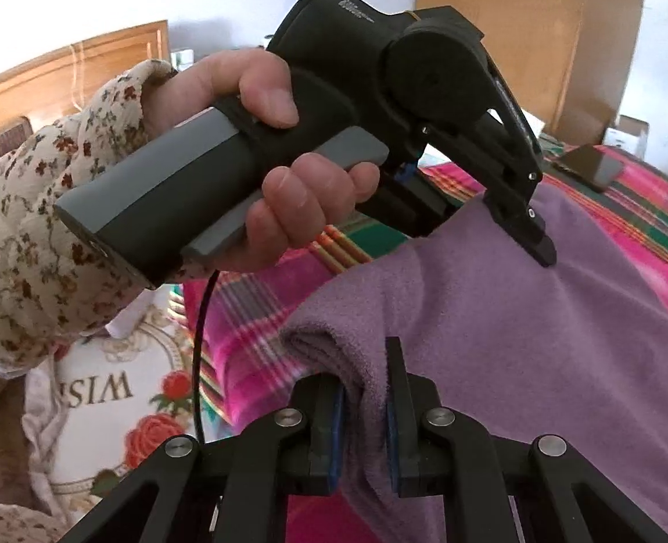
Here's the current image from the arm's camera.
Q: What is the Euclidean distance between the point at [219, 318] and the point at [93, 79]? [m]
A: approximately 1.18 metres
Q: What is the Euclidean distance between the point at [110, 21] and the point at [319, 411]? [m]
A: approximately 1.46 metres
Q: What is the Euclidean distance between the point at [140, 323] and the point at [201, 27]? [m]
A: approximately 1.13 metres
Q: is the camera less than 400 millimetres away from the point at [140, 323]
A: no
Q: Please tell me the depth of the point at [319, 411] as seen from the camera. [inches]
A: approximately 4 inches
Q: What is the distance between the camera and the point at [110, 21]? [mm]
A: approximately 873 millimetres
